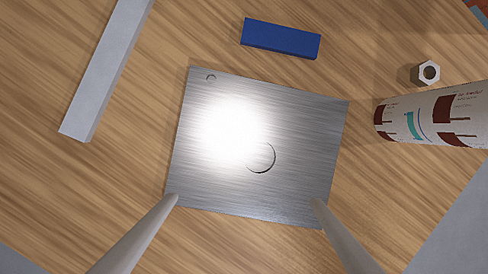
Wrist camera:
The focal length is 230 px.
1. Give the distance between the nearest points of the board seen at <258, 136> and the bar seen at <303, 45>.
3.6 cm
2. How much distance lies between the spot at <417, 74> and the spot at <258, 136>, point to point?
19.9 cm
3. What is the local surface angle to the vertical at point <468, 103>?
0 degrees
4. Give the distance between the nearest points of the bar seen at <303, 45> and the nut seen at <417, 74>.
11.9 cm
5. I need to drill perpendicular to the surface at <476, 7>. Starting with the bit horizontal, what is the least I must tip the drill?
0 degrees
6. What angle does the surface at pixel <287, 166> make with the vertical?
90 degrees
